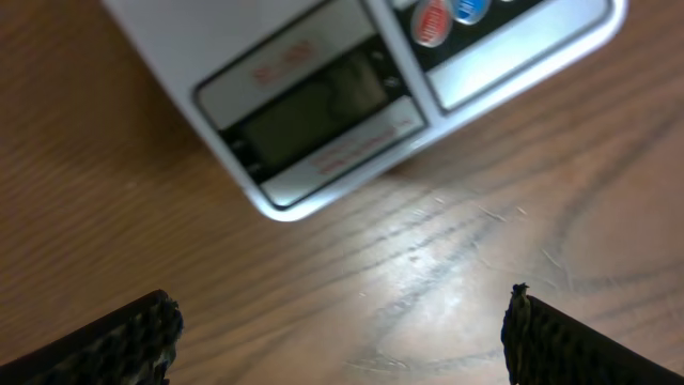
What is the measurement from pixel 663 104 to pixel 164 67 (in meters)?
0.195

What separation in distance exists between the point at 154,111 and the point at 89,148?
34 millimetres

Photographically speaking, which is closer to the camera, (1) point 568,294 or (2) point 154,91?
(2) point 154,91

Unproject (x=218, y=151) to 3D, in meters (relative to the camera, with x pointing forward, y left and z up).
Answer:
(0.127, 0.046, 0.015)

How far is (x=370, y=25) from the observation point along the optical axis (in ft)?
0.378

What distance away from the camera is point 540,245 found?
0.159 meters

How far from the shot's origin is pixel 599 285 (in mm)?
165

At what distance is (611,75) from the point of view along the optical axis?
0.139 metres

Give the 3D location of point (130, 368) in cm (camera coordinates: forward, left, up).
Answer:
(8.0, 5.0, -4.1)

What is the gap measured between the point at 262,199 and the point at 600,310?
0.170 metres

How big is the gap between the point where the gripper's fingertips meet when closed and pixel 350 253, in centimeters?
6.5

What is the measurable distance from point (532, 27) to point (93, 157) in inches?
7.07

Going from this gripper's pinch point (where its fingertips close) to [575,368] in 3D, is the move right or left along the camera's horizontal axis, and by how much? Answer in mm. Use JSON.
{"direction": "right", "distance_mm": 49}

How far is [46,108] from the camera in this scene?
141 mm

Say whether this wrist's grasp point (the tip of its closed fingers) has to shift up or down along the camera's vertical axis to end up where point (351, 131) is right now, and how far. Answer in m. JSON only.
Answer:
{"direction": "up", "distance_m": 0.057}

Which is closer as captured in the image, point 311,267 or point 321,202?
point 321,202

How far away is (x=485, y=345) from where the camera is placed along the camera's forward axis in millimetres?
174

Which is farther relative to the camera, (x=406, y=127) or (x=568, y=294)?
(x=568, y=294)

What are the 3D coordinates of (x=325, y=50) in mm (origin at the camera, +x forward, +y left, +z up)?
(117, 7, 48)

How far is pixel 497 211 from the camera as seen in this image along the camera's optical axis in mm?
155

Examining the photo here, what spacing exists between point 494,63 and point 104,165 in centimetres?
16.2

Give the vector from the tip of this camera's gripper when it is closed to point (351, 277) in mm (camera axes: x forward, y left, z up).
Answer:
(68, -4, -6)

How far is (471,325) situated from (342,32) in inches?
5.73

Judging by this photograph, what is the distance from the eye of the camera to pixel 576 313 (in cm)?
16.9

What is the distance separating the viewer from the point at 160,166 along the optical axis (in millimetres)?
148
